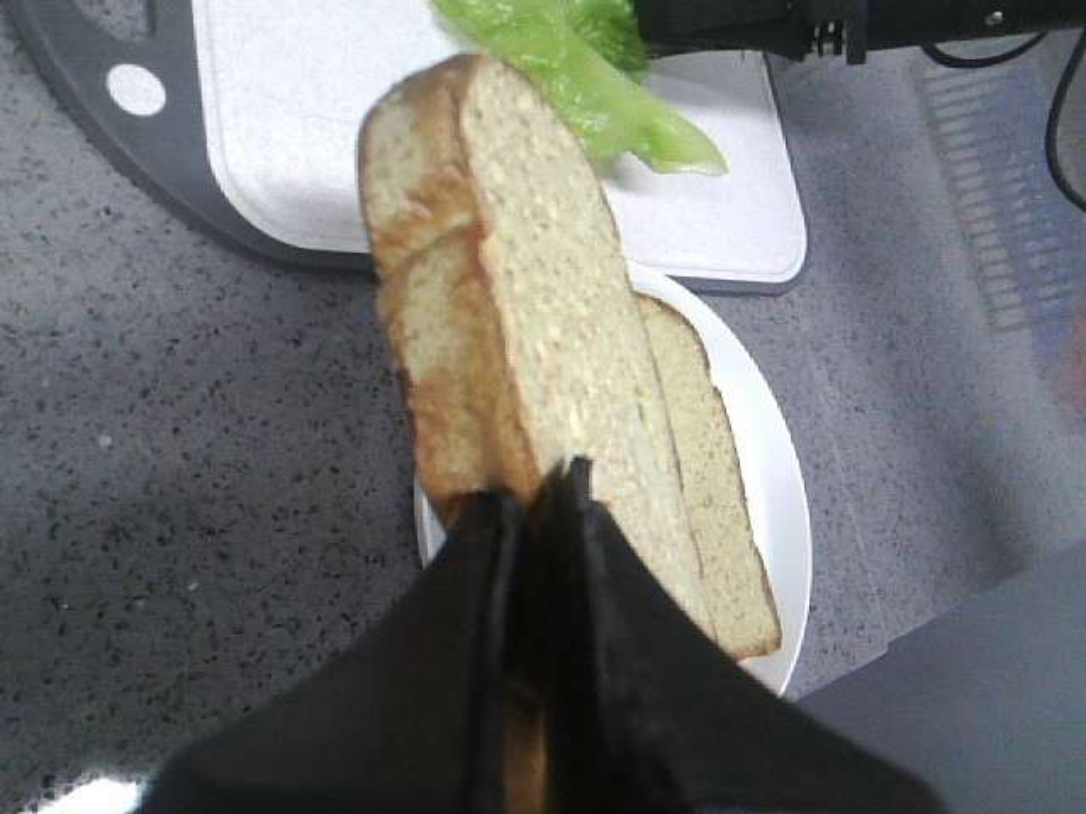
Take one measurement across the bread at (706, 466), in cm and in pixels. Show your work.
True span: about 13.5 cm
Edge pixels: (666, 305), (754, 655)
Span in pixels = sqrt((754 - 666)^2 + (655 - 305)^2) = 361 px
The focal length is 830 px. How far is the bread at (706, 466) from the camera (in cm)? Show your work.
Distance from the camera = focal length * true span / span in pixels = 830 * 13.5 / 361 = 31.0 cm
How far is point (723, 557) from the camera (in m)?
0.293
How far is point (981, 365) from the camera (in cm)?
54.0
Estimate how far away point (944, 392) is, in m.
0.500
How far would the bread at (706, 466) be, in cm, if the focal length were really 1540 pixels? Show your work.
Distance from the camera = focal length * true span / span in pixels = 1540 * 13.5 / 361 = 57.6 cm
